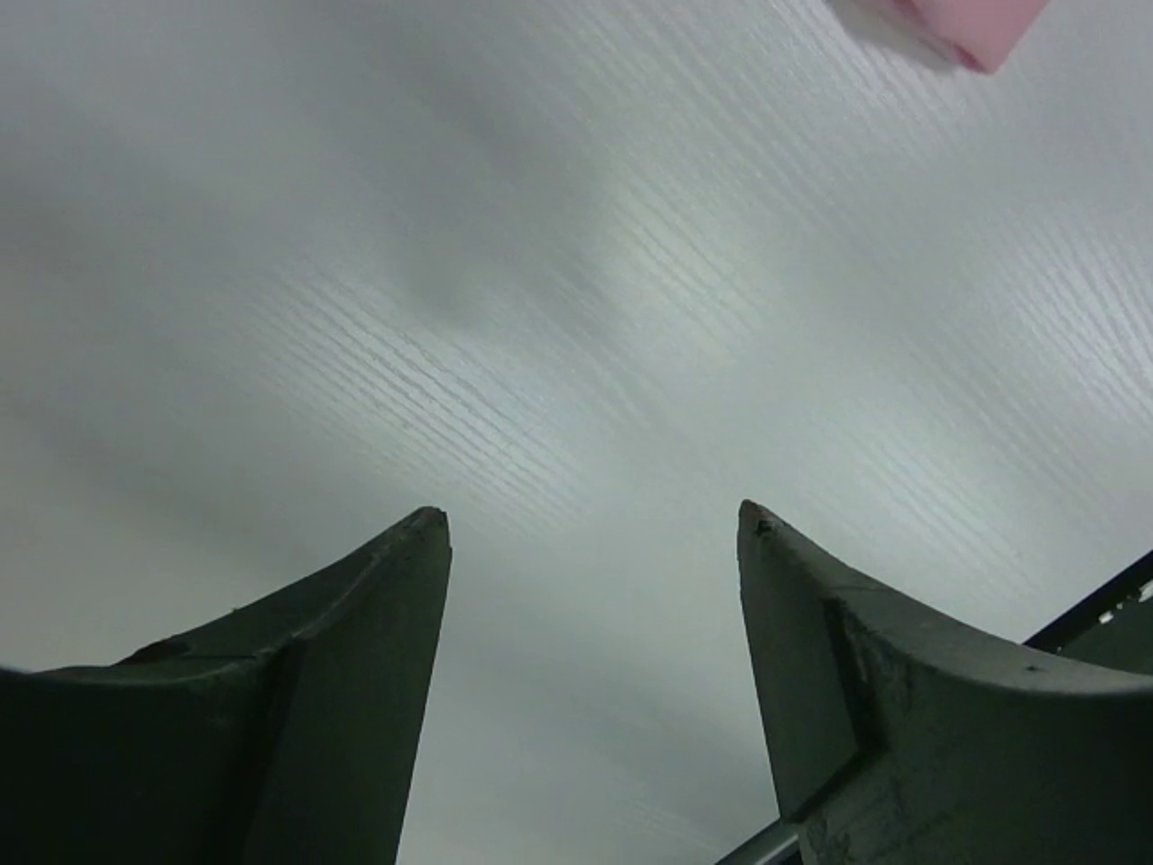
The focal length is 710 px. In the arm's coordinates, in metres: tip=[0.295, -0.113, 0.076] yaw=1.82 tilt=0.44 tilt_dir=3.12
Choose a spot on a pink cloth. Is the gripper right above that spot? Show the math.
Pink cloth: at (975, 35)
Where the gripper would land: (565, 405)
Gap right in the image ~ 0.103 m
Gap up in the image ~ 0.094 m
Image right, in the arm's axes = (cos(yaw), sin(yaw)) = (cos(1.82), sin(1.82)) = (-0.247, 0.969)
Image up, in the arm's axes = (-sin(yaw), cos(yaw)) = (-0.969, -0.247)
Move = gap right * image right + gap up * image up = 0.103 * (-0.247, 0.969) + 0.094 * (-0.969, -0.247) = (-0.117, 0.077) m
New position = tip + move = (0.295, -0.113) + (-0.117, 0.077) = (0.178, -0.036) m
Length of the move = sqrt((-0.117)**2 + 0.077**2) = 0.140 m
Lined up (within 0.02 m)? 0.140 >= 0.02, so no
